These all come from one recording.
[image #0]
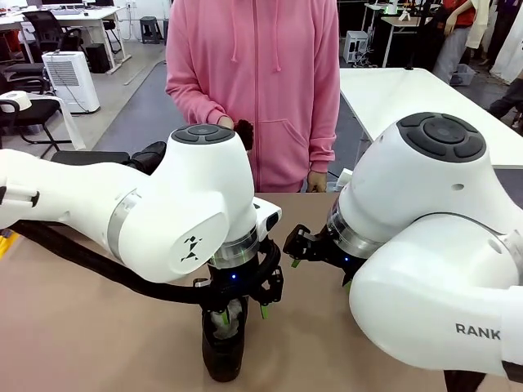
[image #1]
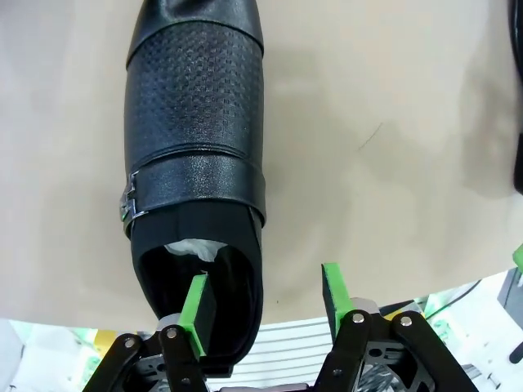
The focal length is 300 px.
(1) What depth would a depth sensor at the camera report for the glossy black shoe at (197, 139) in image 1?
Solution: Looks like 13.8 cm.
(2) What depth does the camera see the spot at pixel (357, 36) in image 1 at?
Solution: It's roughly 18.7 cm from the lens.
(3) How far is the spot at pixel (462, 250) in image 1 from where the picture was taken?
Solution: Roughly 27.7 cm.
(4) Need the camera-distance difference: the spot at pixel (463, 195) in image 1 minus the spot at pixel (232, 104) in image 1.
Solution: Around 10.4 cm deeper.
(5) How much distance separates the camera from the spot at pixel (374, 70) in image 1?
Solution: 19.8 cm or so.
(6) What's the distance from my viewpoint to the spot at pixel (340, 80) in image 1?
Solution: Roughly 19.9 cm from the viewpoint.
